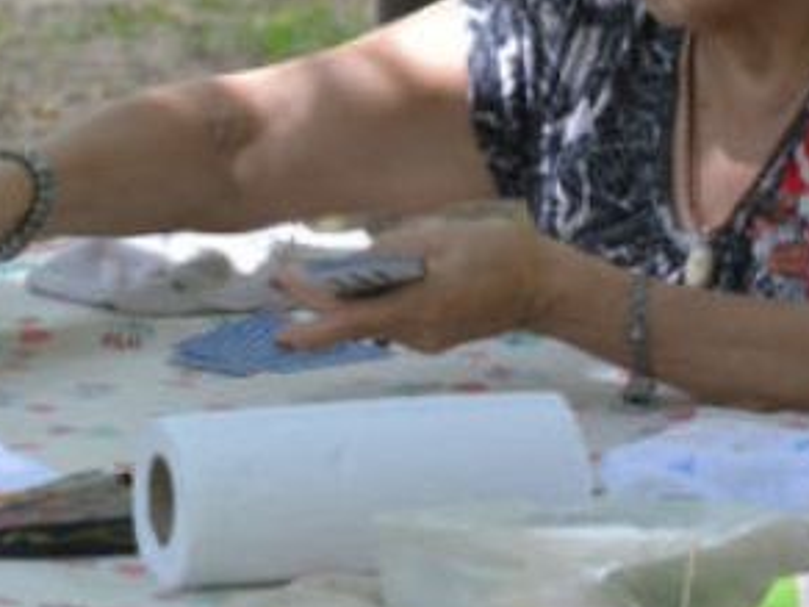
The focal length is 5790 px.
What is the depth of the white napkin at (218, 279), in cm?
510.9
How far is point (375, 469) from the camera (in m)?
3.737
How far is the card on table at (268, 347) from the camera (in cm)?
478.1
